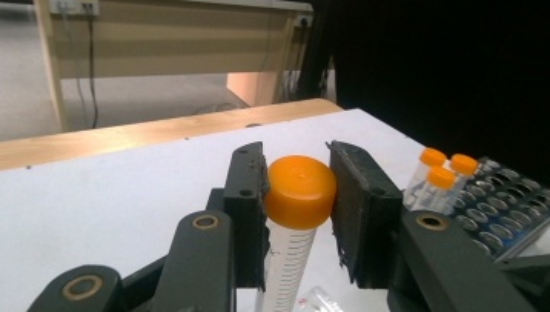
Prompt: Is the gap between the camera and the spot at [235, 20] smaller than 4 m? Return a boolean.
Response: true

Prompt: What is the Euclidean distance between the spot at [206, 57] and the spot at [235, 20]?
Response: ~0.23 m

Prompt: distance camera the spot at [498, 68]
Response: ~1.03 m

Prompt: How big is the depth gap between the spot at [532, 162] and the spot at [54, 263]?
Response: ~0.72 m

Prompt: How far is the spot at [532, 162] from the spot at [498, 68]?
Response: ~0.29 m

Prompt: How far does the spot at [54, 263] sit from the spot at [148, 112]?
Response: ~1.76 m

